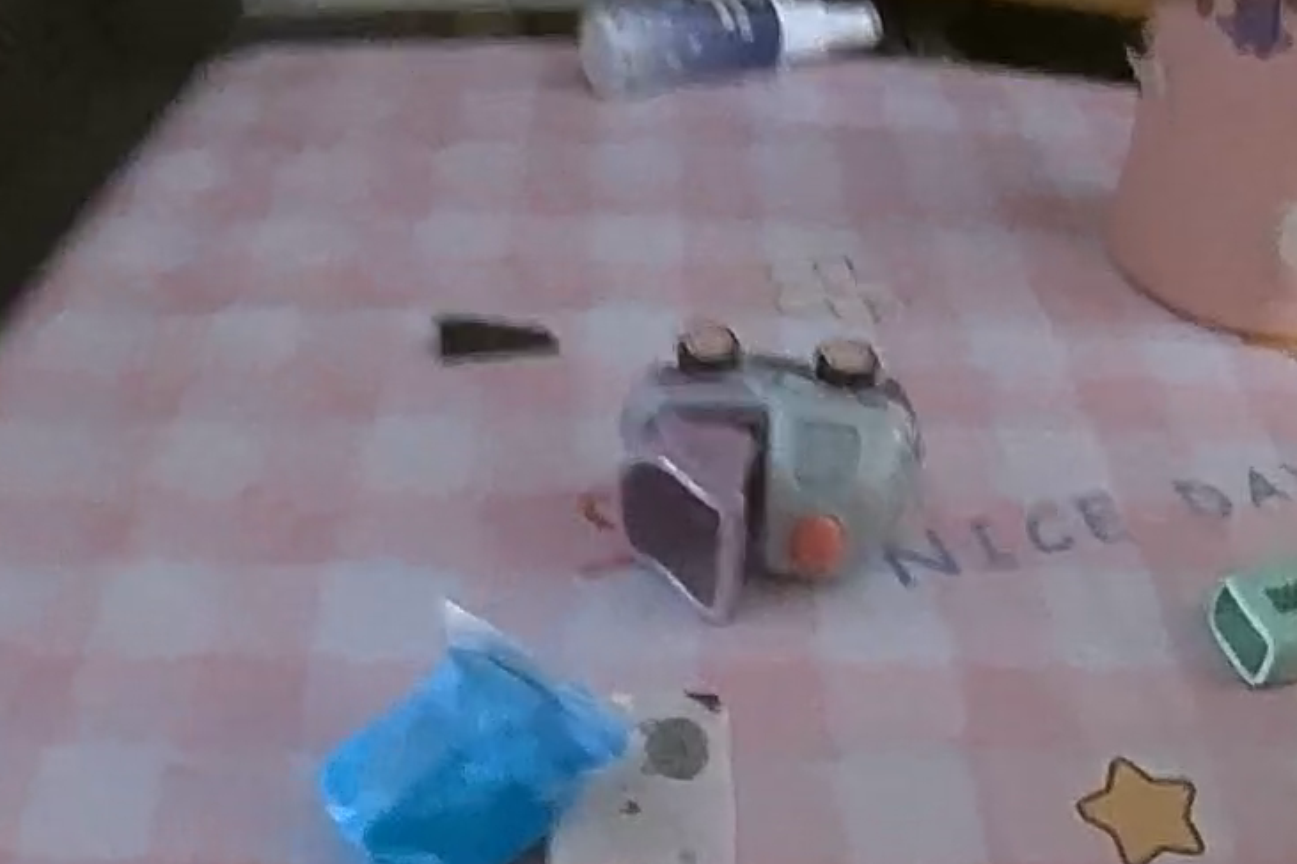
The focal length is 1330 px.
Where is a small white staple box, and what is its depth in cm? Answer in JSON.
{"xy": [643, 854], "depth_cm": 21.6}
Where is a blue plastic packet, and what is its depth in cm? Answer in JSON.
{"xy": [456, 783], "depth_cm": 21.4}
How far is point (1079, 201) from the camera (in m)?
0.420
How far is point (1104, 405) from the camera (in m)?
0.337
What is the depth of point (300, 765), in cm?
24.6
